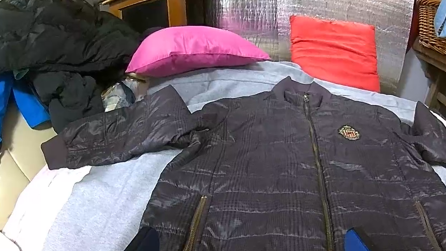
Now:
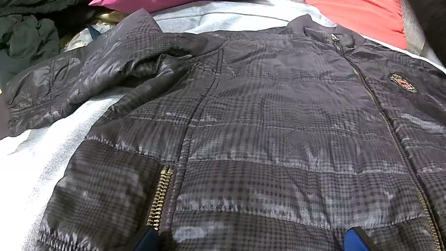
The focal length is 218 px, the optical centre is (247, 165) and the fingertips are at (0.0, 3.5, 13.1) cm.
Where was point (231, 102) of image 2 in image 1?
[232, 163]
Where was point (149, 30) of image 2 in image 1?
[181, 111]
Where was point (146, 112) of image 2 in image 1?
[190, 168]
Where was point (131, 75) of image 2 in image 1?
[175, 142]
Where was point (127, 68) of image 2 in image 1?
[173, 139]
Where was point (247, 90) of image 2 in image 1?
[241, 154]
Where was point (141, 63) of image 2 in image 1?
[181, 136]
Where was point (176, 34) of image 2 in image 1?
[199, 115]
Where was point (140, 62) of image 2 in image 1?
[181, 136]
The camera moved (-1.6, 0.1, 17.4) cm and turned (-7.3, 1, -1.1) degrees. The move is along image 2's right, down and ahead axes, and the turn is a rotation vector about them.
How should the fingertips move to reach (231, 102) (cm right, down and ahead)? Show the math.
Match in image 1: (232, 163)
Lens distortion: small
Without the rotation = (232, 163) rotated by (7.3, -1, 1.1) degrees = (228, 135)
Disparity in y = 135 − 102 = 33 px
Pixels from centre = 135 − 165 = -30 px
Depth = (focal length × move down − pixels from centre × move ahead) / disparity = (218 × 0.1 − (-30) × 17.4) / 33 = (21.8 − (-522)) / 33 = 543.8 / 33 = 16.5 cm
Right of the camera ≈ -1.3 cm
Down from the camera ≈ -4.9 cm
From the fingertips = (right, down, depth) − fingertips = (-1.3, -4.9, 16.5) − (0.0, 3.5, 13.1) = (-1.3, -8.4, 3.4) cm
Would closing now pinch that exact spot? no
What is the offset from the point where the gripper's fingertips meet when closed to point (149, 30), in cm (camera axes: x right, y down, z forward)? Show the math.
Match in image 1: (181, 111)
Lens distortion: too large to triangulate
Estimated depth ≈ 19.9 cm
Right of the camera ≈ -11.4 cm
Down from the camera ≈ -15.6 cm
From the fingertips = (right, down, depth) − fingertips = (-11.4, -15.6, 19.9) − (0.0, 3.5, 13.1) = (-11.4, -19.1, 6.8) cm
Would closing now pinch that exact spot? no
